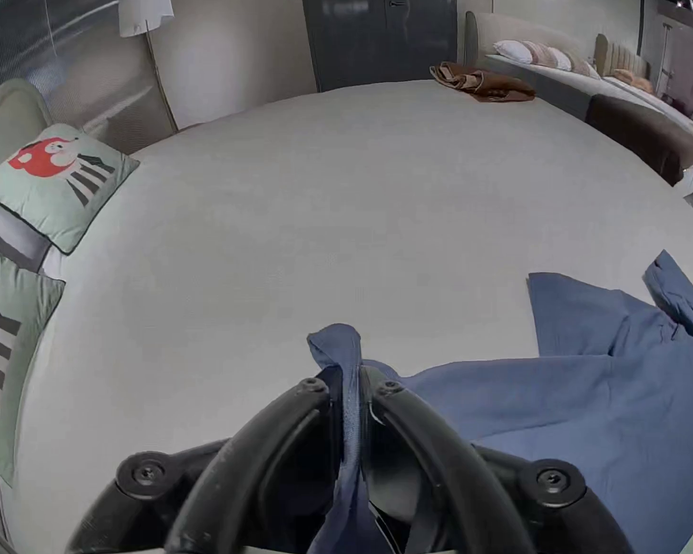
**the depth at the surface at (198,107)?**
The depth of the surface at (198,107) is 188.6 cm.

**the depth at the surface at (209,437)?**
The depth of the surface at (209,437) is 18.9 cm.

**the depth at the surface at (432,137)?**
The depth of the surface at (432,137) is 47.0 cm.

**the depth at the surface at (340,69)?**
The depth of the surface at (340,69) is 198.0 cm.

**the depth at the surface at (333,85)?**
The depth of the surface at (333,85) is 208.9 cm.

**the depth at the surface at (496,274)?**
The depth of the surface at (496,274) is 25.5 cm.

